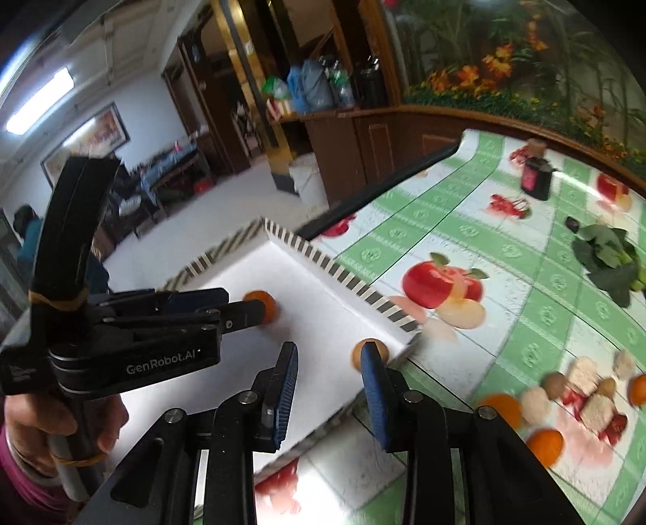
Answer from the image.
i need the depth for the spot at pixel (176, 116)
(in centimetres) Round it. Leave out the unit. 320
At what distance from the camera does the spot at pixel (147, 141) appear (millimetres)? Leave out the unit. 3046
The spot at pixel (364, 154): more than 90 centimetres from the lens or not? yes
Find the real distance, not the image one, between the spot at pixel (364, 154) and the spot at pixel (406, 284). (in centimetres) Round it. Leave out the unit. 130
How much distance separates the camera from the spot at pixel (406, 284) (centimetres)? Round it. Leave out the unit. 23
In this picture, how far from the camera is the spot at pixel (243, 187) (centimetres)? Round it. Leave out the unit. 277
